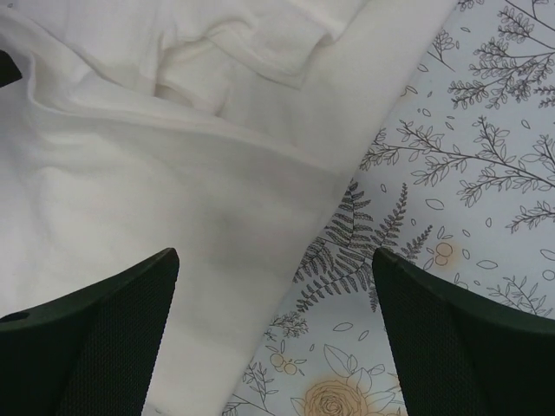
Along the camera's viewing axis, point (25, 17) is 21.6 centimetres out.
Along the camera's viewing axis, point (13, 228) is 24.2 centimetres out.
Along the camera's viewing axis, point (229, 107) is 20.2 centimetres out.
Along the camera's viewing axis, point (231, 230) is 21.3 centimetres out.
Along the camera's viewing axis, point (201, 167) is 21.0 centimetres out.
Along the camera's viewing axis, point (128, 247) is 22.7 centimetres out.
